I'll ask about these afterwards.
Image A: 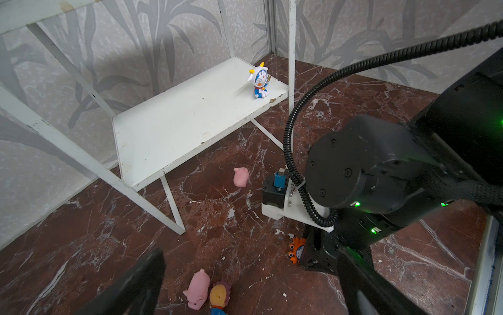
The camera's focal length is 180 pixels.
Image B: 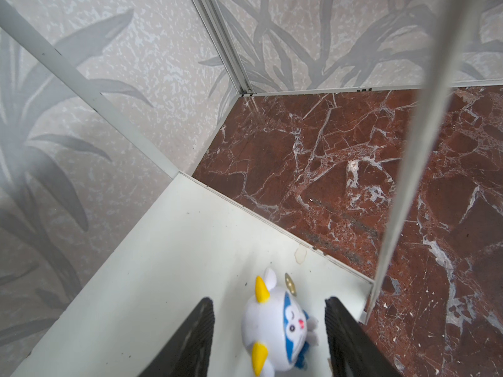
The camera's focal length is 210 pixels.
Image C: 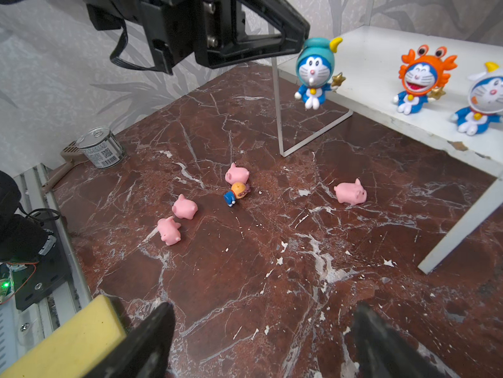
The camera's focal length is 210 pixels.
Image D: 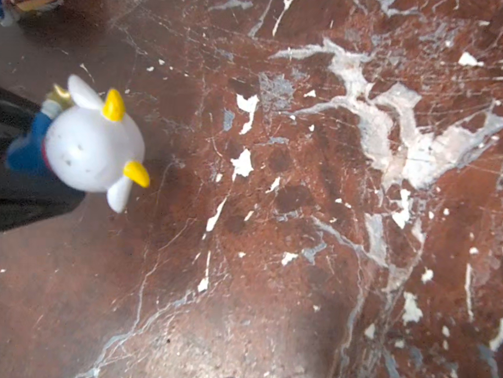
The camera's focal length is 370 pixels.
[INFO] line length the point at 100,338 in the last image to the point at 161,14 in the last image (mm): 138
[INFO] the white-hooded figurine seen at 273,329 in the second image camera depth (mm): 81
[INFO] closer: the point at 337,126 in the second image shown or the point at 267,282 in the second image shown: point at 267,282 in the second image shown
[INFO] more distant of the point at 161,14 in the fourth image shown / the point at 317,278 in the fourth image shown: point at 161,14 in the fourth image shown
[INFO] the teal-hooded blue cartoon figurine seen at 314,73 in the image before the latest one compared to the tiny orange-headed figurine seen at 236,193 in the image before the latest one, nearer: teal-hooded blue cartoon figurine
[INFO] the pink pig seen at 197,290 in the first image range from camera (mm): 274
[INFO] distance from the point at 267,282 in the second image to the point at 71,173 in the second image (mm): 395
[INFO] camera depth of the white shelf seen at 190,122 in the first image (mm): 294
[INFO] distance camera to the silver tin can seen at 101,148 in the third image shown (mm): 496
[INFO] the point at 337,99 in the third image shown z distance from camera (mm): 246
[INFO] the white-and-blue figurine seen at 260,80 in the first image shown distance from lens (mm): 277
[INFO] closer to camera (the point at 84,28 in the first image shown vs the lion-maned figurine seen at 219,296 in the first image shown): lion-maned figurine seen at 219,296 in the first image shown
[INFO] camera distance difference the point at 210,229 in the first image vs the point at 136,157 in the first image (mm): 85
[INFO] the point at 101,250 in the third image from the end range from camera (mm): 404
